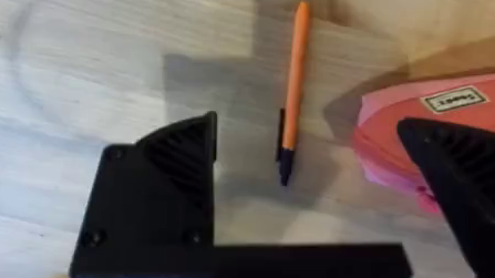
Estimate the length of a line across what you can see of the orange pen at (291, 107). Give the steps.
Actual span ≈ 14.3 cm
Opposite edges: (282, 184), (304, 1)
Span in pixels = √((304 − 282)² + (184 − 1)²) = 184 px
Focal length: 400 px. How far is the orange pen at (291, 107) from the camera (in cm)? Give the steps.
Depth = focal length × actual span ÷ span in pixels = 400 × 14.3 ÷ 184 = 31.1 cm
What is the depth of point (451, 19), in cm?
30.6
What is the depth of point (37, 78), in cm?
31.6
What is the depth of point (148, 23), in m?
0.307
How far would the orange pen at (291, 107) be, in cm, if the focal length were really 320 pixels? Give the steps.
Depth = focal length × actual span ÷ span in pixels = 320 × 14.3 ÷ 184 = 24.9 cm
